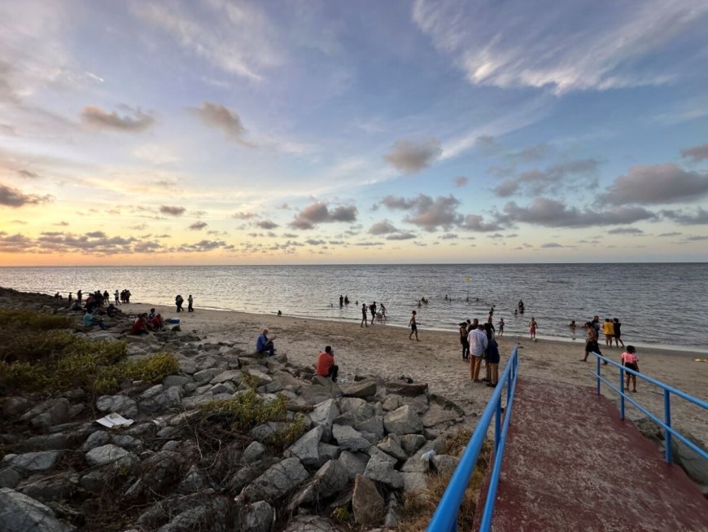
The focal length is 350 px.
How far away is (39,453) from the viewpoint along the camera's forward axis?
5105 mm

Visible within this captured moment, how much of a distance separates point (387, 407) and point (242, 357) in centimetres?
686

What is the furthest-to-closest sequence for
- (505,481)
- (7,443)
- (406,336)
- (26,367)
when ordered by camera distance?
(406,336) → (26,367) → (7,443) → (505,481)

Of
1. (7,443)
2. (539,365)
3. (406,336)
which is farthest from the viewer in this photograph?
(406,336)

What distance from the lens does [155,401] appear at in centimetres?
729

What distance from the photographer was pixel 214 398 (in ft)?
24.3

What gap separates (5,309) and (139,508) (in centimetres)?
1654

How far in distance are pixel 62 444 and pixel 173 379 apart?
2865mm

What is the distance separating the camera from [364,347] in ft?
61.2

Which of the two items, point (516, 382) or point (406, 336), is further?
point (406, 336)

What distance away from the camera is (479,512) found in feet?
10.1

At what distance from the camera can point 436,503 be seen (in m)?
4.29

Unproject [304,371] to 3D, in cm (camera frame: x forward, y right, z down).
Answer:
(1213, -173, 368)

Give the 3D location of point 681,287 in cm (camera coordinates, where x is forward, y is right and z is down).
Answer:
(6322, 5988, 402)

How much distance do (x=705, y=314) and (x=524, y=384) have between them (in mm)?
40329

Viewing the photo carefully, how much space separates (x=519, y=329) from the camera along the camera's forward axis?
87.9ft

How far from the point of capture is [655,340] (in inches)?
907

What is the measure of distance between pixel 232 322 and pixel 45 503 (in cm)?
2282

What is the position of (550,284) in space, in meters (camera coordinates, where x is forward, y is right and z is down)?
(73.31, 41.66, 3.97)

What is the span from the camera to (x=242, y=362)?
38.1 feet

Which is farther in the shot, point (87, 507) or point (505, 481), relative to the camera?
point (87, 507)

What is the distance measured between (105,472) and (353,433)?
3715 mm

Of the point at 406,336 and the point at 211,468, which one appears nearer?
the point at 211,468
